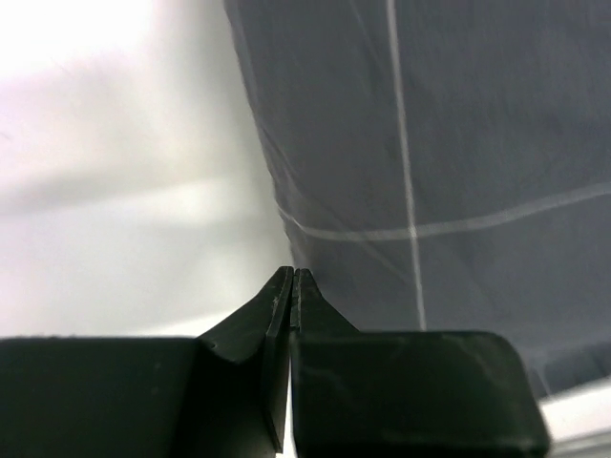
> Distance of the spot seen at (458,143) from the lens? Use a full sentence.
The spot seen at (458,143) appears at a camera distance of 19.4 cm.
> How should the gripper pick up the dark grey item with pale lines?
Pinch it gently near an edge and lift slowly so that it doesn't slip out.
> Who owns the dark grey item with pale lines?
I can't tell who owns it from the photo.
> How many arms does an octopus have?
An octopus has eight arms.
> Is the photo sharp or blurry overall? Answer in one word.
Blurry
